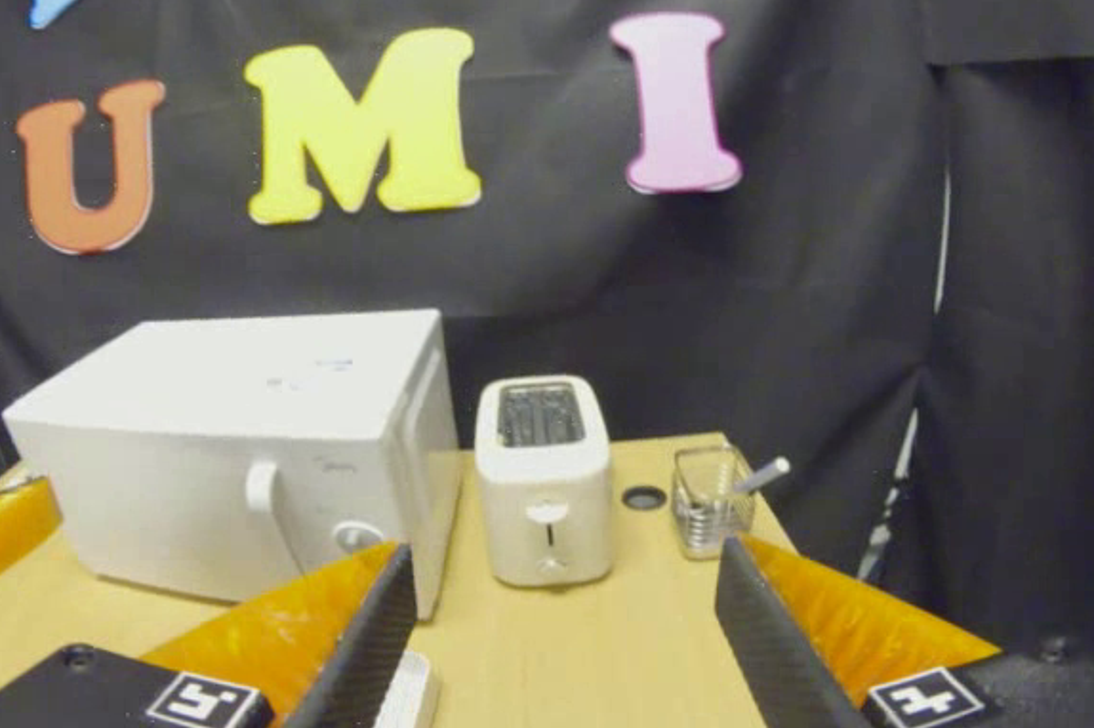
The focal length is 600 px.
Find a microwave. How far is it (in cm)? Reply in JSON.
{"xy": [243, 441], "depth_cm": 41.4}
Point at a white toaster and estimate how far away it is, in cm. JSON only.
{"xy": [540, 418], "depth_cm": 58.9}
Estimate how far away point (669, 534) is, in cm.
60.3
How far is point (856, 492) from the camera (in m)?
0.964
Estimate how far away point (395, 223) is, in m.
0.875
